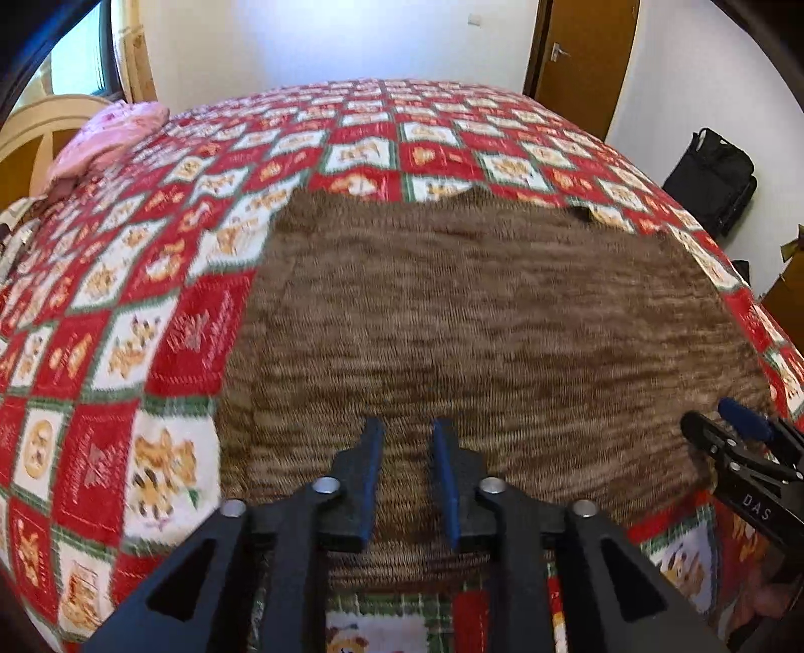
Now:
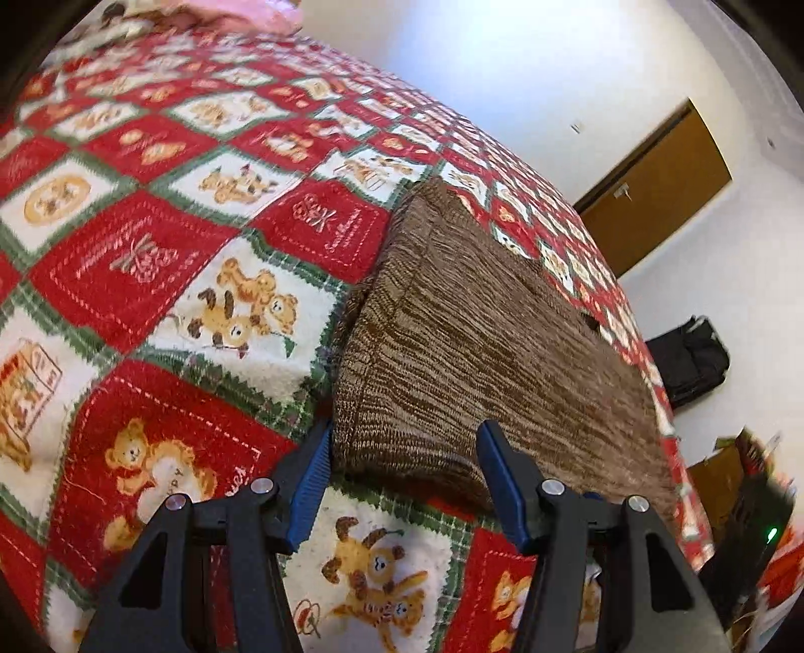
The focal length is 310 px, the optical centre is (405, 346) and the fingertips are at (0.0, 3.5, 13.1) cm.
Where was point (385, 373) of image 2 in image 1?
[262, 495]
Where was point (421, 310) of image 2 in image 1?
[281, 396]
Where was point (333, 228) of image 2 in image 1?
[208, 334]
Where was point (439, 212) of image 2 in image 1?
[304, 231]
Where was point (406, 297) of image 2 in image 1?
[258, 391]
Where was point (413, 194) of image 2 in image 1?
[272, 231]
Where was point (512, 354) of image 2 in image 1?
[435, 368]
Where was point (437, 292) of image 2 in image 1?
[296, 356]
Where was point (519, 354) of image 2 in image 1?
[450, 358]
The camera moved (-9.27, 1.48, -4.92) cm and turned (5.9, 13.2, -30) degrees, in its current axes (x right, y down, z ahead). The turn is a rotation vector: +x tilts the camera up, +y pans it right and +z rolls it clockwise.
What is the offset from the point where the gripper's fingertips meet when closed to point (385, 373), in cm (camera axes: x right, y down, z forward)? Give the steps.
Match in image 1: (262, 495)
Lens distortion: too large to triangulate
Estimated depth ~ 12.9 cm
Right of the camera = (x - centre x) * depth / focal length = (385 - 405) * 12.9 / 310 = -0.8 cm
Down from the camera = (y - centre y) * depth / focal length = (373 - 346) * 12.9 / 310 = 1.1 cm
From the fingertips = (right, down, depth) - fingertips = (-0.8, 1.1, 12.9) - (0.0, 3.5, 13.1) = (-0.8, -2.4, -0.2) cm
Is that point where the fingertips would close? no
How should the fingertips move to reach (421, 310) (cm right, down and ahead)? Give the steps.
Match in image 1: (281, 396)
Lens distortion: small
Corrected for the turn = (281, 396) rotated by (-5.9, -13.2, 30) degrees = (170, 337)
Disparity in x = 170 - 421 = -251 px
Pixels from centre = 170 - 405 = -235 px
Depth = (focal length * move right - pixels from centre * move ahead) / disparity = (310 * (-9.27) - (-235) * (-4.92)) / (-251) = (-2873.7 - 1156.2) / (-251) = -4029.9 / (-251) = 16.1 cm
Right of the camera = (x - centre x) * depth / focal length = (421 - 405) * 16.1 / 310 = 0.8 cm
Down from the camera = (y - centre y) * depth / focal length = (310 - 346) * 16.1 / 310 = -1.9 cm
From the fingertips = (right, down, depth) - fingertips = (0.8, -1.9, 16.1) - (0.0, 3.5, 13.1) = (0.8, -5.4, 3.0) cm
Is that point where the fingertips would close? no
